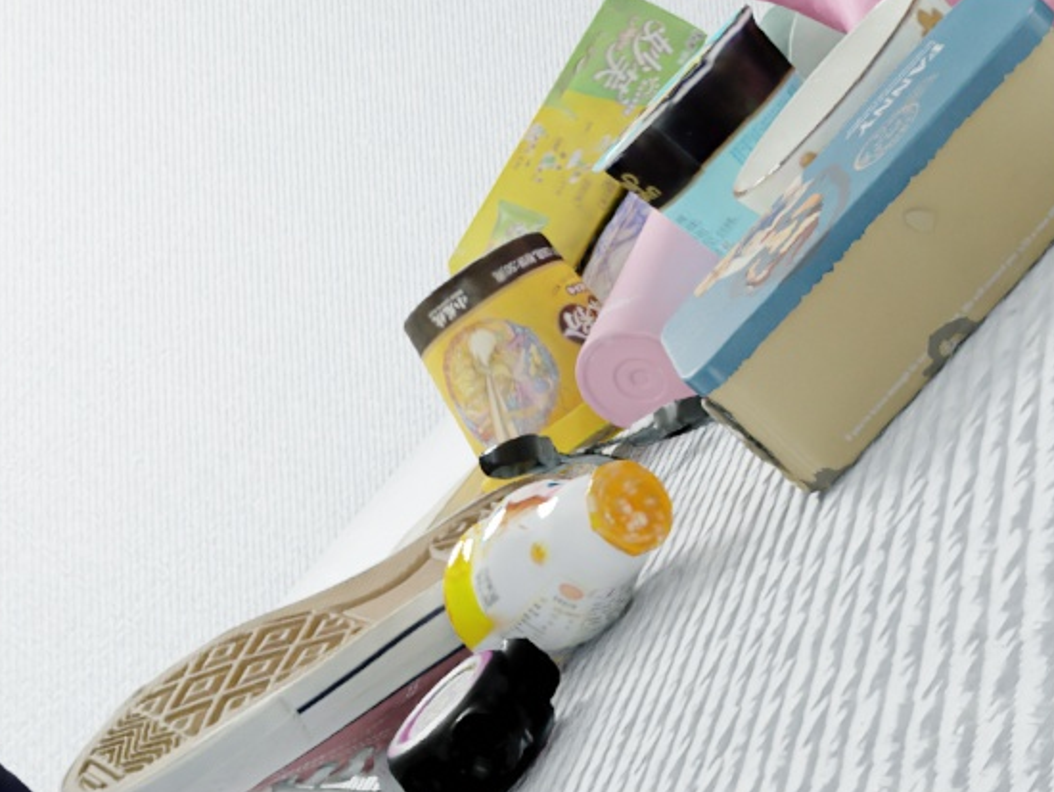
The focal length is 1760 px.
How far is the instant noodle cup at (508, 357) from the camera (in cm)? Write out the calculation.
Opposite edges: (473, 264), (575, 451)
Real size ≈ 11.7 cm
Size in the image = √((575 − 473)² + (451 − 264)²) = 213 px
Depth = focal length × real size ÷ size in the image = 1760 × 11.7 ÷ 213 = 96.7 cm
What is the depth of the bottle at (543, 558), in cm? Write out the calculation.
Opposite edges: (468, 647), (651, 471)
Real size ≈ 9.6 cm
Size in the image = √((651 − 468)² + (647 − 471)²) = 254 px
Depth = focal length × real size ÷ size in the image = 1760 × 9.6 ÷ 254 = 66.5 cm
